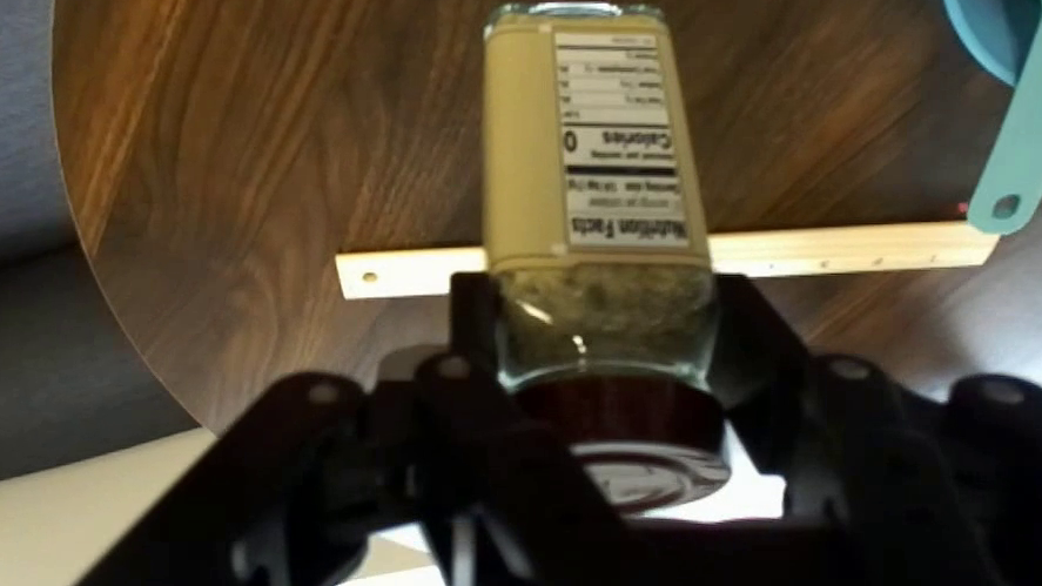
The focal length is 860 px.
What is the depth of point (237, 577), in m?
0.088
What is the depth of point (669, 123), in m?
0.169
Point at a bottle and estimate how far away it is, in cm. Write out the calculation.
Pixel: (597, 241)
Endpoints: (488, 268), (707, 242)
Size in pixels = sqrt((707 - 488)^2 + (268 - 242)^2) = 221 px
True size ≈ 4.0 cm
Depth = focal length * true size / size in pixels = 860 * 4.0 / 221 = 15.6 cm
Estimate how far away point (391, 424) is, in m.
0.120
